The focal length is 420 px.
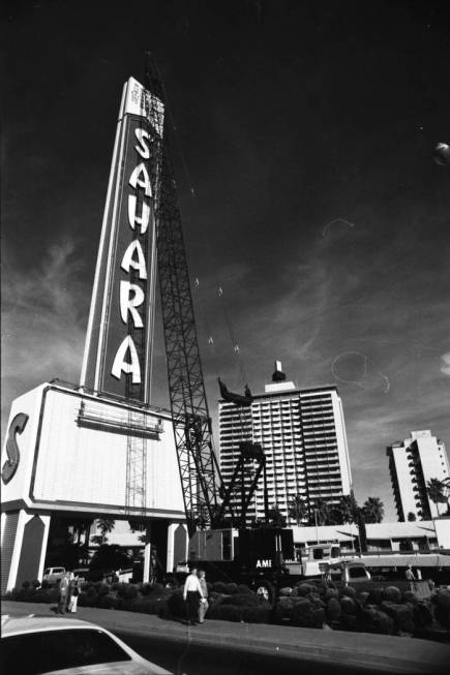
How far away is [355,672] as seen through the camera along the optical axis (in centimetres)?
977

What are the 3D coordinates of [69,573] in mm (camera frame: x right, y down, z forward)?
(-7974, 12120, 21609)

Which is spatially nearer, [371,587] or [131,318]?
[371,587]

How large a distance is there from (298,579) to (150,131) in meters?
55.2

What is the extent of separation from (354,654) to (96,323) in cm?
4003

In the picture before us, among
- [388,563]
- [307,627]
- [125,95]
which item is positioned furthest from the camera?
[125,95]

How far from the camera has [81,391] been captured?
1580 inches

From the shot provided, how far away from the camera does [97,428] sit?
39.3 meters

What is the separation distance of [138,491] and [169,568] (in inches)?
384

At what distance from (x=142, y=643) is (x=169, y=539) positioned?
32782mm

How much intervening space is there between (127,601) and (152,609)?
2.20 meters

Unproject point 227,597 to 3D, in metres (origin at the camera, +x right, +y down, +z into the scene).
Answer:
(0.10, 12.02, 19.39)

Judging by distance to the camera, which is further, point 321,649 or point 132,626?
point 132,626

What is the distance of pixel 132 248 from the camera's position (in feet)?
165

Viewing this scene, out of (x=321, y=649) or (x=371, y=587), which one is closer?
(x=321, y=649)

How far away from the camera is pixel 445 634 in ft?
42.6

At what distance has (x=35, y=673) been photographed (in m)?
4.35

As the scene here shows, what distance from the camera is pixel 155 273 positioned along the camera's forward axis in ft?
174

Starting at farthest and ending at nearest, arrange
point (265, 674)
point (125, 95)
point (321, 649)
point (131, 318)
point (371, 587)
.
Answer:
point (125, 95) → point (131, 318) → point (371, 587) → point (321, 649) → point (265, 674)

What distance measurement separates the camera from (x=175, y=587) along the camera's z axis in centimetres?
2753

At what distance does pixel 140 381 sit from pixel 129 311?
8140 millimetres

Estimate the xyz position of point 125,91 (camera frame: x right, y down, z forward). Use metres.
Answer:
(-13.76, -34.10, 58.25)

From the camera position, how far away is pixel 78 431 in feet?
123
